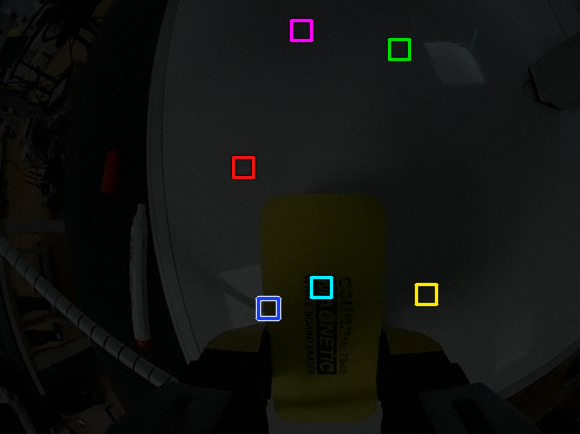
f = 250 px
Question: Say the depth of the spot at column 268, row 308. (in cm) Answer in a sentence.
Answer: In this image, the depth of the spot at column 268, row 308 is roughly 9 cm.

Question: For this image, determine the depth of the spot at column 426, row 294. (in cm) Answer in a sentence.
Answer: The z-distance from the camera to the spot at column 426, row 294 is 14 cm.

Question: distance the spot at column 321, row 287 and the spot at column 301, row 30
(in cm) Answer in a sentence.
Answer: The estimated distance from the spot at column 301, row 30 to the spot at column 321, row 287 is 19 cm.

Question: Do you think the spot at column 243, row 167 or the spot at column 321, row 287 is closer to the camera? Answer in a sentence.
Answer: Of the spot at column 243, row 167 and the spot at column 321, row 287, the lower depth value goes to the spot at column 321, row 287.

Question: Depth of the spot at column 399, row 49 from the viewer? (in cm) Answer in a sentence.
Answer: The camera's distance to the spot at column 399, row 49 comes out to 15 cm.

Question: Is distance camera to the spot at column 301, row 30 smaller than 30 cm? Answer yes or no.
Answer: yes

